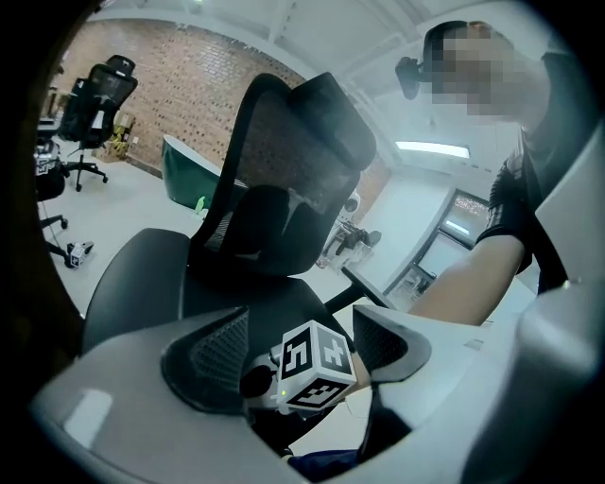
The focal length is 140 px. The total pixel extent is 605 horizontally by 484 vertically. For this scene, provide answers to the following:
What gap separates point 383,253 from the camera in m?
2.478

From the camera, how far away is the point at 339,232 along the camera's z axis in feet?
9.106

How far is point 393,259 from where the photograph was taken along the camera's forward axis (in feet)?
7.485

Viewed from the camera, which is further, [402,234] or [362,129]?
[402,234]

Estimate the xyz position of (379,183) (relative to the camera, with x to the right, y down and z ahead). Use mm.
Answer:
(1712, -1261, 2845)

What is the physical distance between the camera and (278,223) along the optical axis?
0.432 meters

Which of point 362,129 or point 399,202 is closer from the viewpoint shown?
point 362,129

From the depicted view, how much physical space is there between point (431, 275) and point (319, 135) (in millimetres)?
2815

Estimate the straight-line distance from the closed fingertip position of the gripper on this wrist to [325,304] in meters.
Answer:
0.501

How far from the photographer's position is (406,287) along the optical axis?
223.7 centimetres

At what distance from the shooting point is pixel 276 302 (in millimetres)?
442

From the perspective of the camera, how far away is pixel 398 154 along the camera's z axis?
2382 mm

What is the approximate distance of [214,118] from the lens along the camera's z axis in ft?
4.763

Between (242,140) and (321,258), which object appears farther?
(321,258)

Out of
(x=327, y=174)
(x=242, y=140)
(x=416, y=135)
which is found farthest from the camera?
(x=416, y=135)

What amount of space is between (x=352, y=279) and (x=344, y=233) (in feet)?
7.516

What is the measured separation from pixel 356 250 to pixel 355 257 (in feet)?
0.606

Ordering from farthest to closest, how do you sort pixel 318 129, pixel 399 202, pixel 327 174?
1. pixel 399 202
2. pixel 327 174
3. pixel 318 129

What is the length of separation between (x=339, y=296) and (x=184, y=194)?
191.7 centimetres

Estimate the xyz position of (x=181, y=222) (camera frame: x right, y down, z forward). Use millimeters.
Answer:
(-1247, -181, 1201)

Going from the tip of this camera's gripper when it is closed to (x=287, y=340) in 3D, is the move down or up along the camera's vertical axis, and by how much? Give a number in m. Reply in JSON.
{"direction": "down", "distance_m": 0.077}

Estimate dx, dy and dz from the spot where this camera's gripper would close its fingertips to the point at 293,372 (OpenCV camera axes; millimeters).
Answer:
(-17, 80, 3)

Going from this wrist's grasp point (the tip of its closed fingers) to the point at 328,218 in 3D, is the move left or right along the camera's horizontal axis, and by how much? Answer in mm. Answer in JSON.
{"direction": "right", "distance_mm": 92}

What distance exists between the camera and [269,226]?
16.49 inches

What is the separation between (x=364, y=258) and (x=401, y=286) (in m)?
0.906

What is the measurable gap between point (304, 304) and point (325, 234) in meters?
0.281

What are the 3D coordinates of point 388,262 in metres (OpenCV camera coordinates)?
(1.554, 0.399, 2.334)
